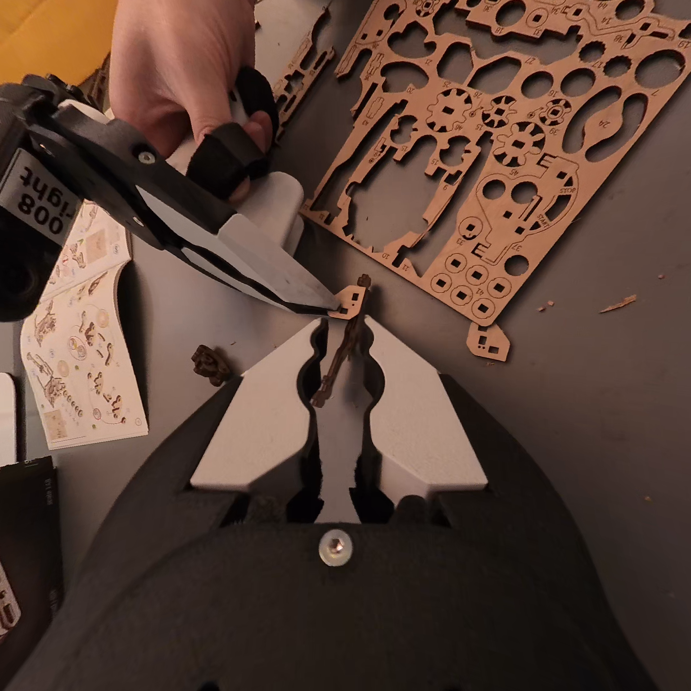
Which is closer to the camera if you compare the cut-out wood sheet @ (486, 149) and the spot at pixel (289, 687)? spot at pixel (289, 687)
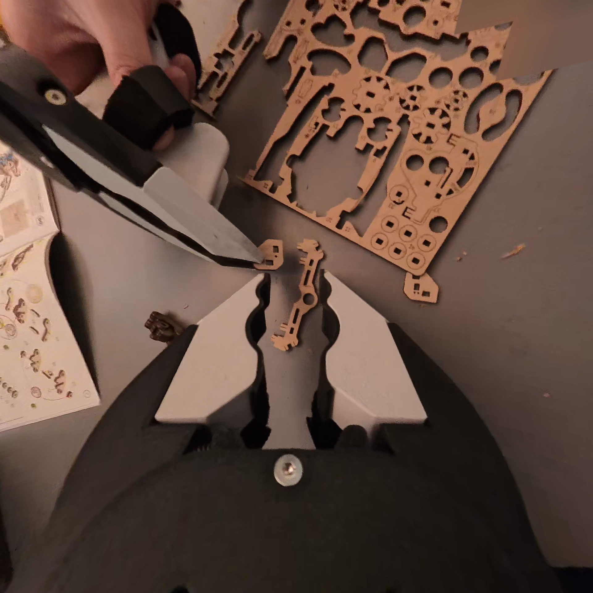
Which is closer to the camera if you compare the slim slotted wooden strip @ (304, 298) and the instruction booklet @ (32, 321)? slim slotted wooden strip
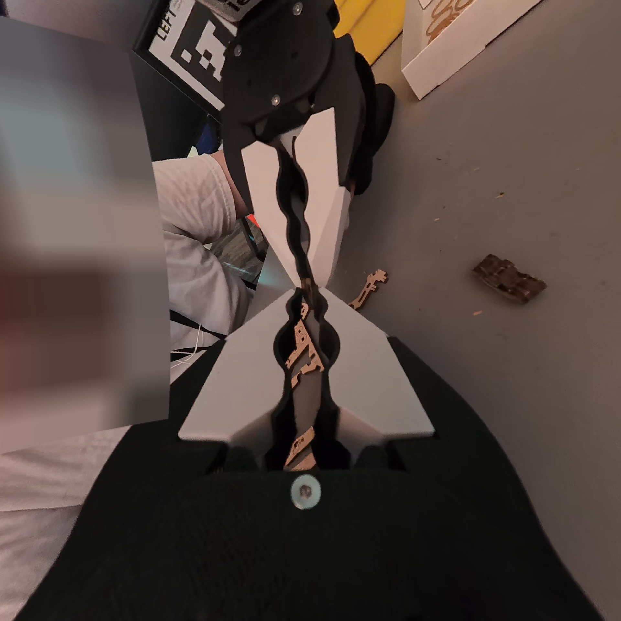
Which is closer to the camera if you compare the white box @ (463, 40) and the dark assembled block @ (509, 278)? dark assembled block
